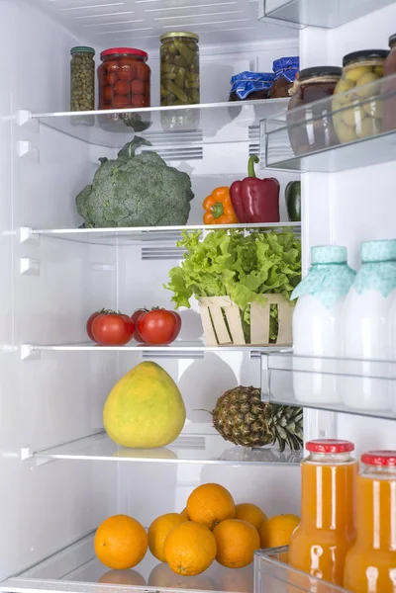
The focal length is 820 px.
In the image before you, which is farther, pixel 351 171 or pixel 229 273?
pixel 229 273

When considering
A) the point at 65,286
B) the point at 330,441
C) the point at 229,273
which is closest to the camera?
the point at 330,441

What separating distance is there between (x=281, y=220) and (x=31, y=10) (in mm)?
900

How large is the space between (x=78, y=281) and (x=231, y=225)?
0.57 m

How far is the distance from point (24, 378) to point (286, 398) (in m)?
0.92

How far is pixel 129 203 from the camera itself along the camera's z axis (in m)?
2.19

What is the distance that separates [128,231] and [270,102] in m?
0.50

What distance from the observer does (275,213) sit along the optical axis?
215cm

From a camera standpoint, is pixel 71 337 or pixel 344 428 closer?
pixel 344 428

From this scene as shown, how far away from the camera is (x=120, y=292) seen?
8.55ft

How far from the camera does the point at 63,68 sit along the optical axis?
2.36m

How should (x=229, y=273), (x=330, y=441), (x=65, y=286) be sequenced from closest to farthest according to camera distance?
1. (x=330, y=441)
2. (x=229, y=273)
3. (x=65, y=286)

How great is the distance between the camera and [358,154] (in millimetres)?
1393

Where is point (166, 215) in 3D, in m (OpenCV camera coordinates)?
(-0.08, -0.22, 2.22)

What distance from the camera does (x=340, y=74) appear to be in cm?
138

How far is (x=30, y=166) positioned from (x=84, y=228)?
215 mm

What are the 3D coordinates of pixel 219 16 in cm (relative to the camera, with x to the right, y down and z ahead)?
(6, -76, 223)

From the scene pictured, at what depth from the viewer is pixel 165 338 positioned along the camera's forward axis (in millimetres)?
2211

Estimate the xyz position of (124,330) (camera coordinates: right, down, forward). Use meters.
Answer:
(-0.20, 0.09, 2.24)

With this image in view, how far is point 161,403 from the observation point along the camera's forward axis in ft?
7.18

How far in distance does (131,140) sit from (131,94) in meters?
0.26

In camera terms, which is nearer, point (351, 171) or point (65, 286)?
point (351, 171)

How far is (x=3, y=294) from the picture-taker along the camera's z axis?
6.59ft
